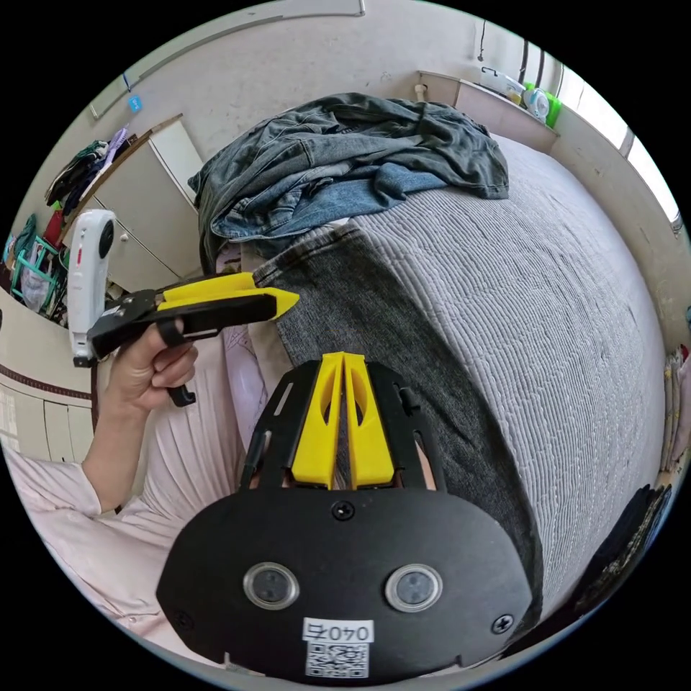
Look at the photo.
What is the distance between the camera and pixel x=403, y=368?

Maybe 18.6 cm.

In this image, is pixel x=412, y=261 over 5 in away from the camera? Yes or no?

yes

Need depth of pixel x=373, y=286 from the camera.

It's roughly 20.6 cm from the lens.

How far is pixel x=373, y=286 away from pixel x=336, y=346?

Straight line: 7.6 cm.

